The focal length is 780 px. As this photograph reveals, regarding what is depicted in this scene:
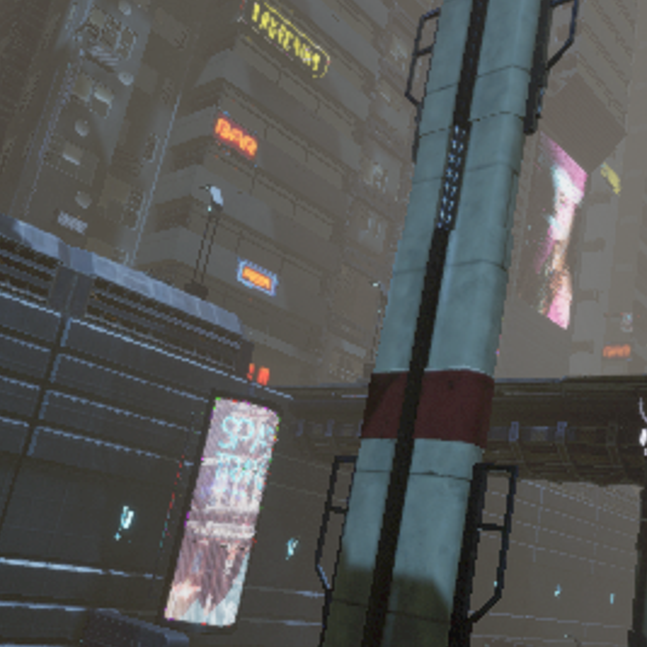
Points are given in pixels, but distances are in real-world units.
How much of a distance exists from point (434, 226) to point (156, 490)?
1287cm

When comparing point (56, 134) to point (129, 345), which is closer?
point (129, 345)

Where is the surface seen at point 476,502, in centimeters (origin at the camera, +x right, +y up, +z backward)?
(224, -261, -1090)

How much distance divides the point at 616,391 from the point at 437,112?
8.41m

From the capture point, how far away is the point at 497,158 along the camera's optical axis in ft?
41.2

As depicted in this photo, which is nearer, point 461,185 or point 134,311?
point 461,185

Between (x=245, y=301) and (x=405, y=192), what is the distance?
47.6 feet

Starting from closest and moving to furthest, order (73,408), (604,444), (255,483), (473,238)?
(473,238)
(604,444)
(73,408)
(255,483)

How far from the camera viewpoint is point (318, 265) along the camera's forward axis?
1582 inches

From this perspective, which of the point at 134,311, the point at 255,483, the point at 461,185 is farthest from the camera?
the point at 255,483

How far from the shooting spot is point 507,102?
12777mm

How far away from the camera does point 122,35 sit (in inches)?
1401

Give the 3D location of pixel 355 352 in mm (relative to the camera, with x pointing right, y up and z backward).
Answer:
(2073, -1793, -45794)

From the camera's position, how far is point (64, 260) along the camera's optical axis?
71.0ft

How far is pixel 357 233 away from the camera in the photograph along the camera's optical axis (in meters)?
46.7

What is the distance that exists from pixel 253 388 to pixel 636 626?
13.4 m

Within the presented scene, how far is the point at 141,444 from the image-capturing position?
71.8 feet

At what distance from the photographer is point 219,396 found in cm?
2305

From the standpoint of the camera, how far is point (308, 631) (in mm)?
25314

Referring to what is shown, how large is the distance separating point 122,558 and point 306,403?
6957 mm

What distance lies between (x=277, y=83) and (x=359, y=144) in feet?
22.8

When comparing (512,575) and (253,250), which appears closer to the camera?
(512,575)

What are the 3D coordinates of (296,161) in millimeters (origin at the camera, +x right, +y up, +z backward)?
(-1077, 8004, -39677)
